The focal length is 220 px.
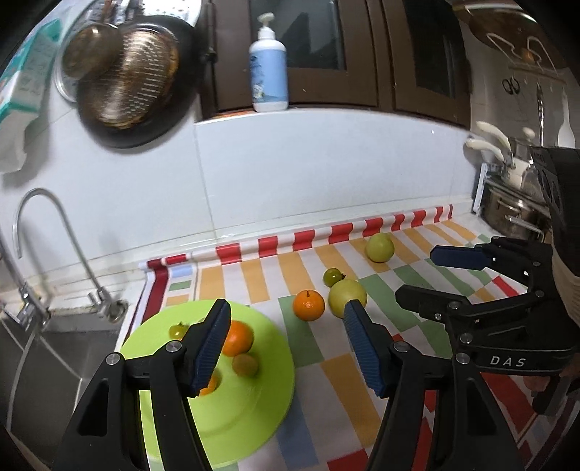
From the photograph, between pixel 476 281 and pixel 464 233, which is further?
pixel 464 233

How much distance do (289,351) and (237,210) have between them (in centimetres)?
24.9

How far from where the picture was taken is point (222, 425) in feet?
0.50

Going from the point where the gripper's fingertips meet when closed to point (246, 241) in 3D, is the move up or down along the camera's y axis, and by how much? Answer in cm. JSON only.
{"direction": "up", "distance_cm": 4.3}

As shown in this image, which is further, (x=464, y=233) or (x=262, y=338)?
(x=464, y=233)

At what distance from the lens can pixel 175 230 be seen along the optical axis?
0.36 m

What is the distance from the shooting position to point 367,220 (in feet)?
1.37

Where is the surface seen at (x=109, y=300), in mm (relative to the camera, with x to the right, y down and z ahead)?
(-306, 93, 285)

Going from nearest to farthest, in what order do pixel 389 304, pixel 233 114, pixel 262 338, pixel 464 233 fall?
pixel 262 338
pixel 389 304
pixel 233 114
pixel 464 233

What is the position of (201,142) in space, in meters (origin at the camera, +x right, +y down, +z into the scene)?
(-0.132, -0.159, 0.298)

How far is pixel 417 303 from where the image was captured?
12.3cm

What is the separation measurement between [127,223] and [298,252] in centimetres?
32.1

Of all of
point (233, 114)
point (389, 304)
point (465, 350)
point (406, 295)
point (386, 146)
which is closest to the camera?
point (465, 350)

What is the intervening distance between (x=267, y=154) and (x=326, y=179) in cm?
11.5

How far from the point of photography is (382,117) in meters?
0.34

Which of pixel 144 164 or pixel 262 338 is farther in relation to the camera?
pixel 144 164

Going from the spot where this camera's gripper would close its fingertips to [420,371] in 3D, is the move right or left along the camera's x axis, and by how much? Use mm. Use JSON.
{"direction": "right", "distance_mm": 46}

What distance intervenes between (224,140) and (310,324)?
292 millimetres

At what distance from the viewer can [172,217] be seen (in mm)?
346

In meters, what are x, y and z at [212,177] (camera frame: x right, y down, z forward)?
(-0.119, -0.110, 0.332)

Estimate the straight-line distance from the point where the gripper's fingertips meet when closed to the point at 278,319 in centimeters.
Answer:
16.0

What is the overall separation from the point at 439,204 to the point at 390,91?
0.30 m

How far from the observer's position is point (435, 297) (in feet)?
0.36

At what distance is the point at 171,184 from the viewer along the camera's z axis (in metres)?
0.32

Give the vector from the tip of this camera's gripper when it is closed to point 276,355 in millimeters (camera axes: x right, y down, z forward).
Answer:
(-12, 81, 84)

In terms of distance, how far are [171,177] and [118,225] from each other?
0.14 m

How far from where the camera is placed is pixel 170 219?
0.35m
